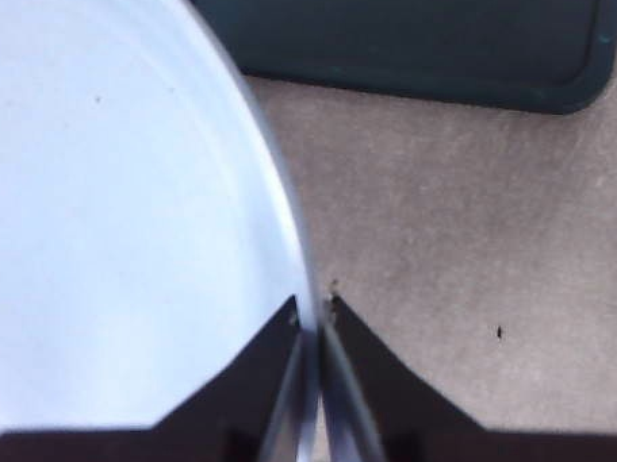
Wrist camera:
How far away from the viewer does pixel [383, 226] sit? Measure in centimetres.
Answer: 32.7 cm
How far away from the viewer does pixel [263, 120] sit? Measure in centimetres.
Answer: 11.4 cm
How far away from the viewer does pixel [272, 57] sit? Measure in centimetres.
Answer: 35.4 cm
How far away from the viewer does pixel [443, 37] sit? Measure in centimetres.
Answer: 32.8 cm
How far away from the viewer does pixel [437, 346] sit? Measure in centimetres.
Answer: 31.2 cm
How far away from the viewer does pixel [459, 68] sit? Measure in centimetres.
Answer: 32.4 cm
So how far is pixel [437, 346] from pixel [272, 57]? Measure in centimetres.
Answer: 18.7 cm
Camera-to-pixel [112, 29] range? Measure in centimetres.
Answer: 14.6 cm
